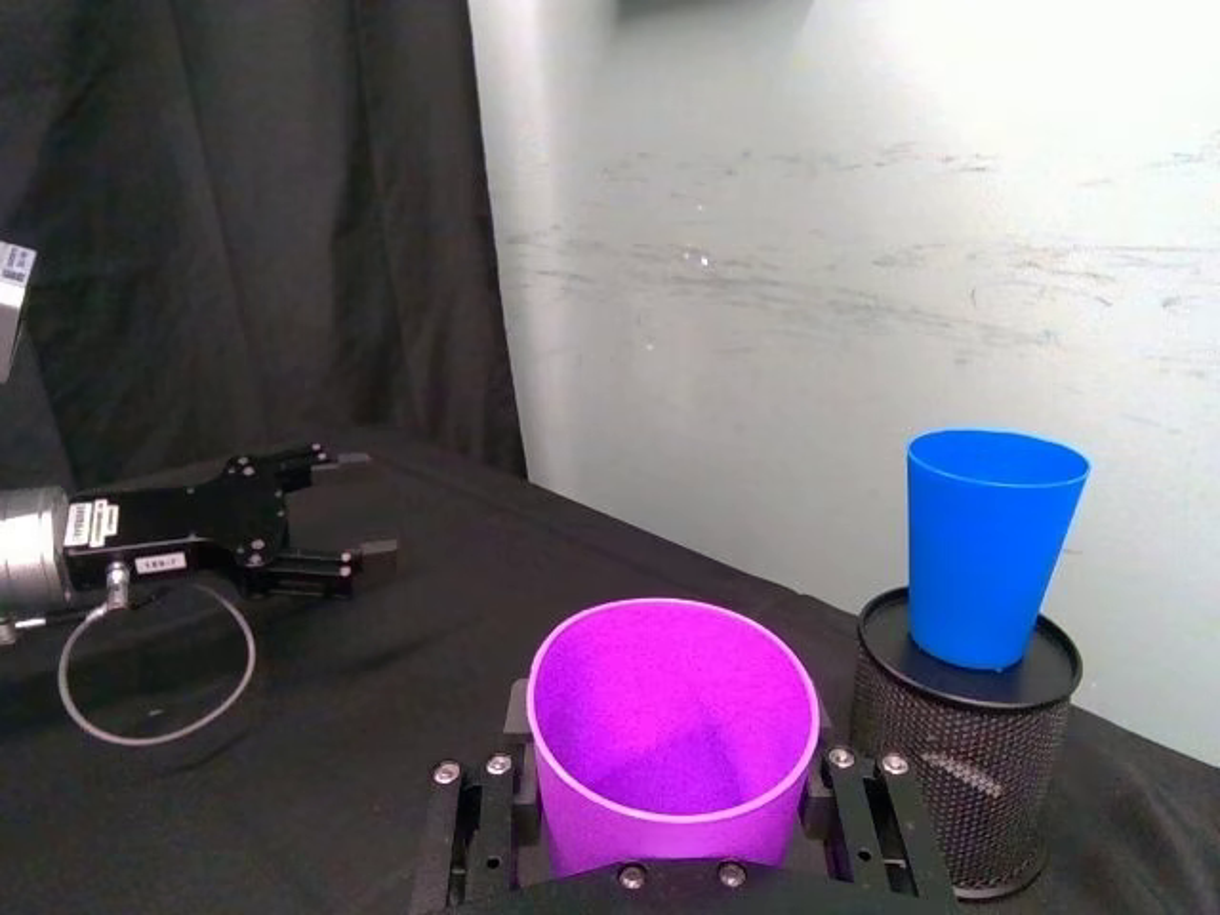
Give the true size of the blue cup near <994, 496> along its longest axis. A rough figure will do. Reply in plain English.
The true length of the blue cup near <994, 496>, not its pixel size, is 95 mm.
